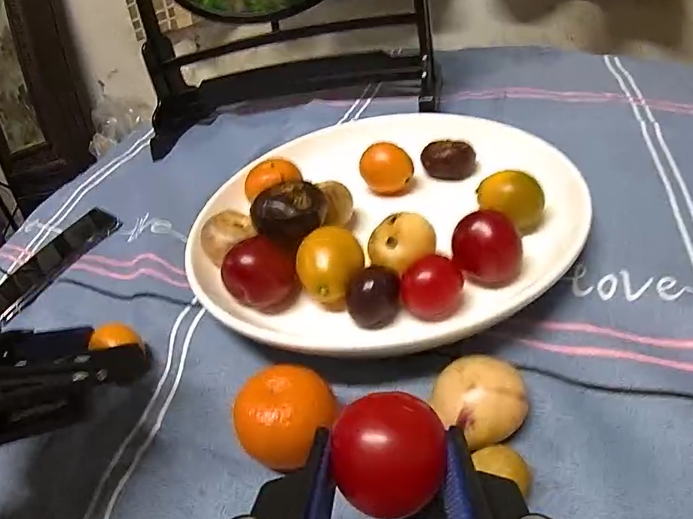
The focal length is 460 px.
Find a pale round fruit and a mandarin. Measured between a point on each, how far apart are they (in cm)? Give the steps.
Pale round fruit: at (485, 409), depth ≈ 17.5 cm
Mandarin: at (283, 414), depth ≈ 17.7 cm
Gap across the image ≈ 7.9 cm
Depth gap = 17.7 - 17.5 = 0.2 cm
Straight-line distance = sqrt(gap across the image^2 + depth gap^2) = sqrt(7.9^2 + 0.2^2) = 7.9 cm
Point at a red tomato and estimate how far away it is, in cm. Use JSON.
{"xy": [389, 463], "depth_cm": 10.3}
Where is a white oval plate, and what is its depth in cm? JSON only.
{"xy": [557, 255], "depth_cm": 22.9}
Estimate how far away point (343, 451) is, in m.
0.107
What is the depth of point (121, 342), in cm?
23.3
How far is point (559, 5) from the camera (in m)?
0.825
